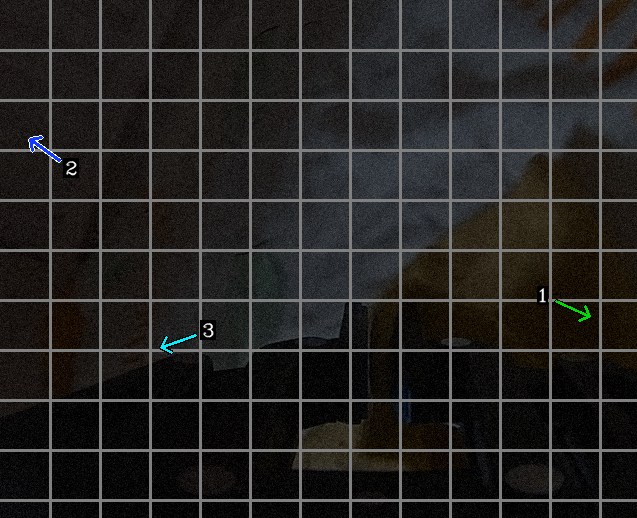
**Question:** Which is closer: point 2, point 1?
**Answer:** point 1

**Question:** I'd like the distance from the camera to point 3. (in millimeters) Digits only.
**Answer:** 780

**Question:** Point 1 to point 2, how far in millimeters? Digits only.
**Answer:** 1341

